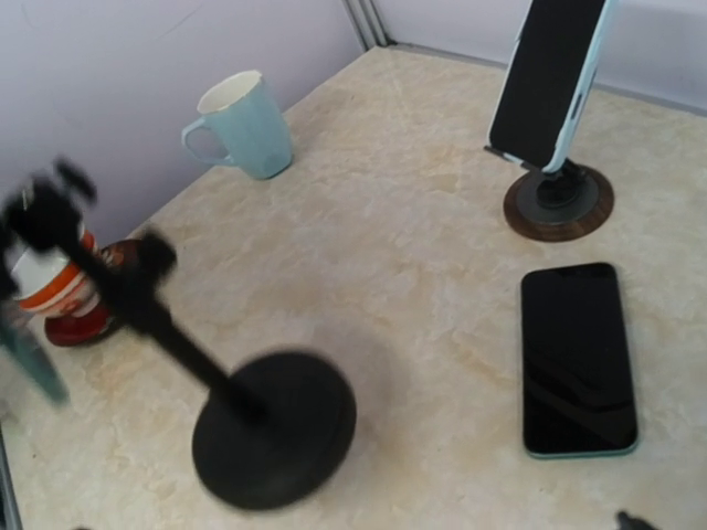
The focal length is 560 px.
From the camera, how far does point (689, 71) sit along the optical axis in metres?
0.47

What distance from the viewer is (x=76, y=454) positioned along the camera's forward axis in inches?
18.81

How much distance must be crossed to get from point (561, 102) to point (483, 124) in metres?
0.21

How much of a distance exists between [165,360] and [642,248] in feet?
1.40

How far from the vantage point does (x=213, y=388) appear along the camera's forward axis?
11.79 inches

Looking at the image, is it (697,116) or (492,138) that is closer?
(492,138)

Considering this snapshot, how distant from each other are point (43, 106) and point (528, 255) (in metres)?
0.59

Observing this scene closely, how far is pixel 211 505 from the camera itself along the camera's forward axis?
15.36 inches

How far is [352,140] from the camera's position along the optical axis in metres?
0.66

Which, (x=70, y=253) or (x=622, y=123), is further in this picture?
(x=622, y=123)

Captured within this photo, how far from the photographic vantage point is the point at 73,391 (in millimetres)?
540

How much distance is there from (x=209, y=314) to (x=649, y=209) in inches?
16.00

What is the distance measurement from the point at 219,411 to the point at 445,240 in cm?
24.2

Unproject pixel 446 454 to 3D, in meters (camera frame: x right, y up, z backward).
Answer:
(0.064, -0.122, -0.351)

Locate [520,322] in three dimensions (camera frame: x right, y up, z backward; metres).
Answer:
(0.125, -0.042, -0.398)

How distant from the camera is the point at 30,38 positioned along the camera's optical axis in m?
0.59

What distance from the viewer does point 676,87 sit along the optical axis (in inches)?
19.59

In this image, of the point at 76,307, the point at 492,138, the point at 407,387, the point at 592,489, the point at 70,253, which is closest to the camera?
the point at 70,253

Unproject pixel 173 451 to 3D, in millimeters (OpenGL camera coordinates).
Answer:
(-142, -152, -438)

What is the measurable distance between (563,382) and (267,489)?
7.70 inches

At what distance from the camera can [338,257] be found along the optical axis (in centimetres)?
52.3

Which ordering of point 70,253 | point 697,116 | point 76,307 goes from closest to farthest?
point 70,253
point 697,116
point 76,307

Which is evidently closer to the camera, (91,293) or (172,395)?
(172,395)
